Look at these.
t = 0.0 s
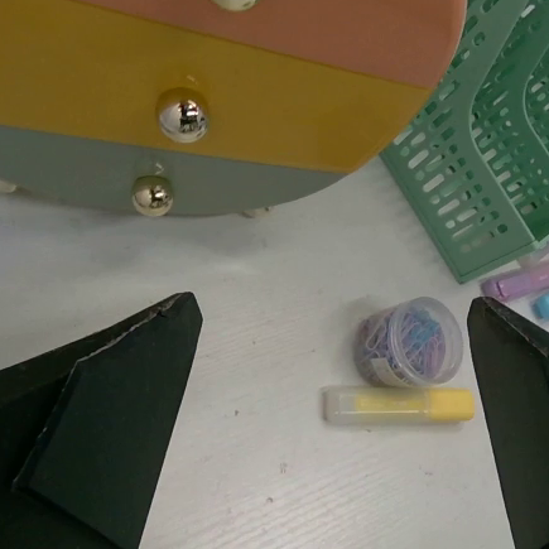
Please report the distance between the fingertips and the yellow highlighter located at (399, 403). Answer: Something like 22.2cm.
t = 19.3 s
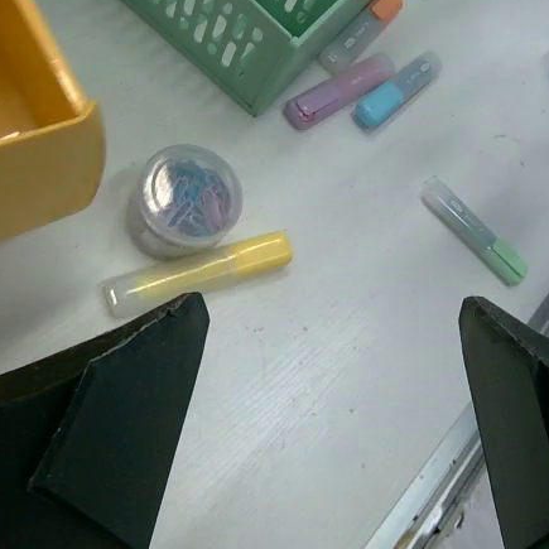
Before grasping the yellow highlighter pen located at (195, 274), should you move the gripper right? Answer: no
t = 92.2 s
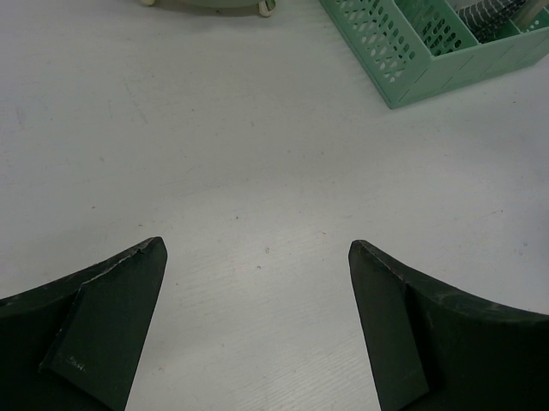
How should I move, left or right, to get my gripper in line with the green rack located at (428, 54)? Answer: Should be right.
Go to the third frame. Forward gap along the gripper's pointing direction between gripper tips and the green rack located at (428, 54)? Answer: Looks like 28.9cm.
